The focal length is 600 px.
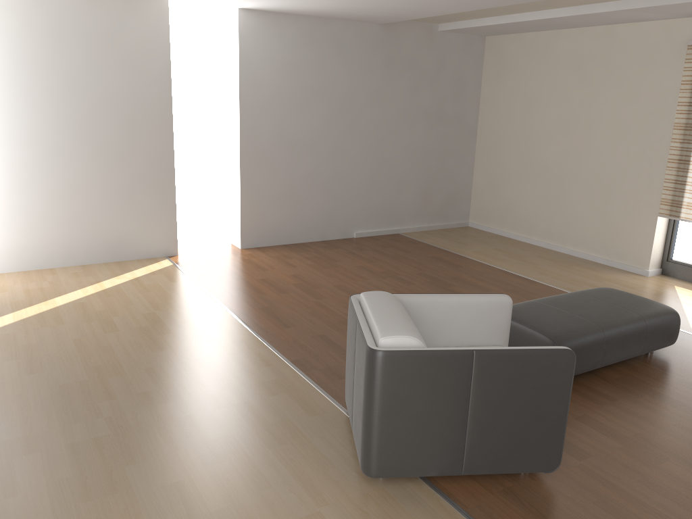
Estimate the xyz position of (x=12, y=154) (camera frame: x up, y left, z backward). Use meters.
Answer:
(0.93, 2.96, -5.33)

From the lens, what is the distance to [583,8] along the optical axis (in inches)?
222

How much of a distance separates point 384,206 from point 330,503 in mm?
5358

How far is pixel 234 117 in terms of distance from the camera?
645 centimetres

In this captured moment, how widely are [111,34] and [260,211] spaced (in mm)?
2293

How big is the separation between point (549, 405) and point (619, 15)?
4540mm

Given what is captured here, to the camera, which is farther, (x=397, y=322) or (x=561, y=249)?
(x=561, y=249)

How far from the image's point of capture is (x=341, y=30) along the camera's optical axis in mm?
6700

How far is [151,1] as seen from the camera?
5.62 metres

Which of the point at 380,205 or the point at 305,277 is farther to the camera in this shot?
the point at 380,205

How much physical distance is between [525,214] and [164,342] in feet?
16.5

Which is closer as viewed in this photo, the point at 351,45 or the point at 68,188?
the point at 68,188

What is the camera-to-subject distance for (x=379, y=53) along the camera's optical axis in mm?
7021

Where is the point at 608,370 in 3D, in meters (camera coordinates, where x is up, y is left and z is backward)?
(-0.73, -1.72, -3.94)

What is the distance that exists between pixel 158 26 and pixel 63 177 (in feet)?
5.52

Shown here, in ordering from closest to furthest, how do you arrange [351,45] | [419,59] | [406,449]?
[406,449] → [351,45] → [419,59]

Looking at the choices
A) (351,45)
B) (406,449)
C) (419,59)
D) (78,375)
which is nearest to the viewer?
(406,449)

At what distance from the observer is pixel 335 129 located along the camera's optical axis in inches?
274

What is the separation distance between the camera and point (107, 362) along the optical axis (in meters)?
3.78

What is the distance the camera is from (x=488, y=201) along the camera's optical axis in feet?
26.4

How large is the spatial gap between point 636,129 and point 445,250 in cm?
235

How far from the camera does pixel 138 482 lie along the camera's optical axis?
2639 mm

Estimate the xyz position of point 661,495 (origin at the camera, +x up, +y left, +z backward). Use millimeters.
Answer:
(-1056, -1412, -2679)
